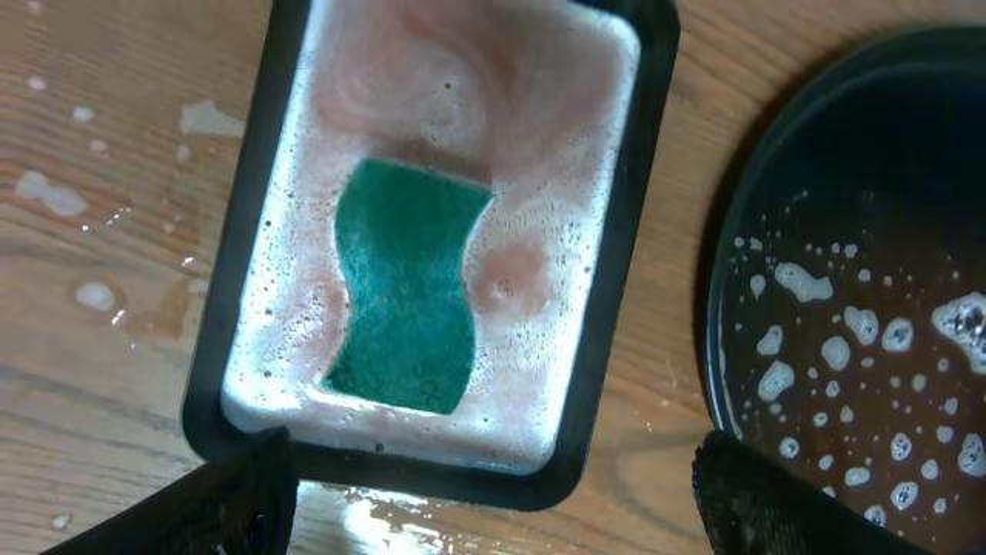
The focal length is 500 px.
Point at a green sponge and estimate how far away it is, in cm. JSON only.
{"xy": [410, 285], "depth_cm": 26.0}
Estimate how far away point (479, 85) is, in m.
0.264
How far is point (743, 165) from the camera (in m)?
0.303
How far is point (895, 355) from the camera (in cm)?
32.2
